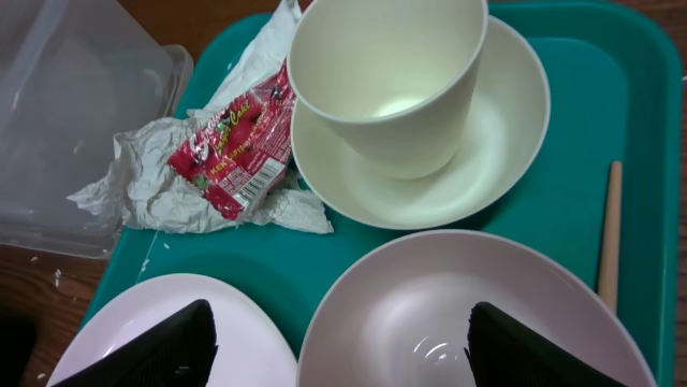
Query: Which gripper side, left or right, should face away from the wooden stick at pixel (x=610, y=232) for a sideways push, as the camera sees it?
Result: left
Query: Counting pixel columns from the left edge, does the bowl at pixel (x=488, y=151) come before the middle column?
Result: no
